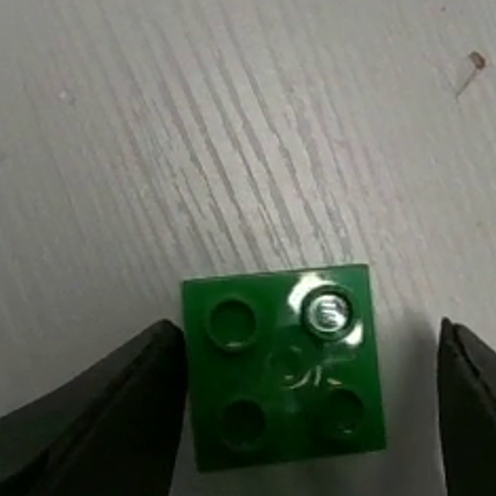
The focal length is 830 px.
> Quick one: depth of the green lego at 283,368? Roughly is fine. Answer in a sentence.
I'd say 13 centimetres.
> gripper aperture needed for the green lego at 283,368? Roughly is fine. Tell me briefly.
Approximately 3 centimetres.
